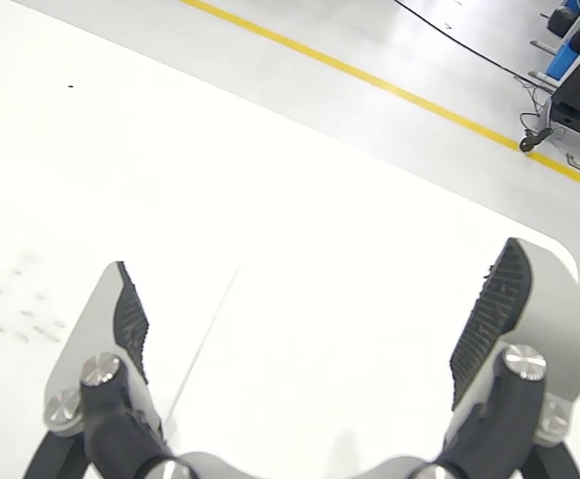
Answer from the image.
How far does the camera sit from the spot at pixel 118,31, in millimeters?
1754
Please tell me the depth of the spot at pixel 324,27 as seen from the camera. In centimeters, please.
224.5
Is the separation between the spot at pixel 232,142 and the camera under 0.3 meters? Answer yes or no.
No.
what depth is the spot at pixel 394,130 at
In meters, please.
1.756
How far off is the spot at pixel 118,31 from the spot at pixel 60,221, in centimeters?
189.4
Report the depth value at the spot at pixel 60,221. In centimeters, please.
28.4
